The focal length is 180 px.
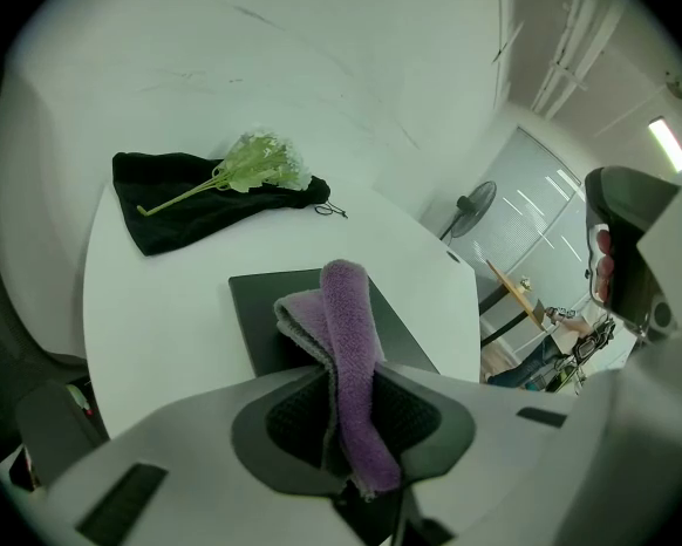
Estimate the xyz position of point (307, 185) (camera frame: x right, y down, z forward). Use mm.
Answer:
(-59, -154, 293)

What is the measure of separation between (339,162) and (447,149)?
3.712 feet

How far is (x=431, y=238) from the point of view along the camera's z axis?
627mm

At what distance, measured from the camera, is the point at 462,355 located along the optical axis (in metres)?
0.209

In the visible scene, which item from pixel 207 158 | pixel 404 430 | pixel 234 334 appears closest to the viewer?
pixel 404 430

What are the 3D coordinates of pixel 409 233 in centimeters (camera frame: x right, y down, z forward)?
(20.8, -12.1, 51.1)

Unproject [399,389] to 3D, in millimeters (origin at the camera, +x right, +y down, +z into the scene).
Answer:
(27, 55, 72)

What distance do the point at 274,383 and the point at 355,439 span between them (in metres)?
0.060

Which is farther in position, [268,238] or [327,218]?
[327,218]

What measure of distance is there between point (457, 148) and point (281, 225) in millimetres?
1807

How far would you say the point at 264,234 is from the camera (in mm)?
211

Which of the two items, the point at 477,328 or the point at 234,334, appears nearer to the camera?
the point at 234,334

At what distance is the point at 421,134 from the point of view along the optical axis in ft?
2.424

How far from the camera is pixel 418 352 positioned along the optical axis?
0.518ft

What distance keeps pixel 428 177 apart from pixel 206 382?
5.398 ft

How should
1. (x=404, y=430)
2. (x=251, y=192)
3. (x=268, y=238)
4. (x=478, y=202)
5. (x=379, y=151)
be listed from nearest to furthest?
(x=404, y=430), (x=268, y=238), (x=251, y=192), (x=379, y=151), (x=478, y=202)

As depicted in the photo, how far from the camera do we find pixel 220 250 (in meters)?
0.164

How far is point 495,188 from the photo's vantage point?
4.644 ft

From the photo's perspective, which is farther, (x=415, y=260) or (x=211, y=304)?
(x=415, y=260)

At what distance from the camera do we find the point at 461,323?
0.878 feet

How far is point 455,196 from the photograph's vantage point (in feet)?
6.065

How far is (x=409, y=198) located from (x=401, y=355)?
1.433 m

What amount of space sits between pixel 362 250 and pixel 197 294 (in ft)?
0.779
